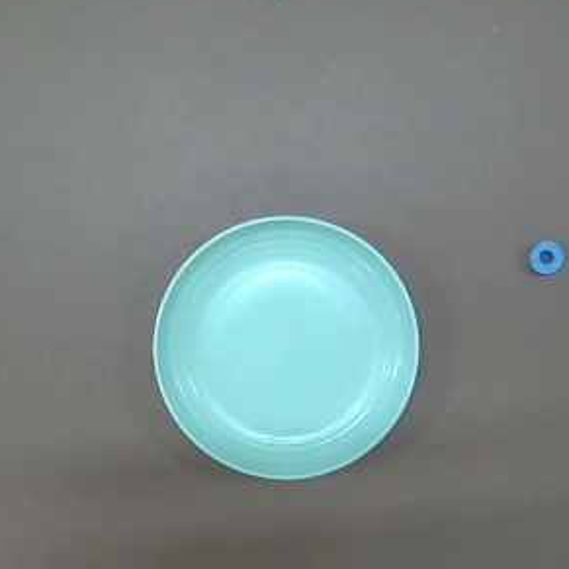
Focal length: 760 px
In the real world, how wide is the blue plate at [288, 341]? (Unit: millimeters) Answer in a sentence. The real-world width of the blue plate at [288, 341] is close to 196 millimeters.
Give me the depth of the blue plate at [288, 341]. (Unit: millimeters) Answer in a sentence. The camera is separated from the blue plate at [288, 341] by 582 millimeters.
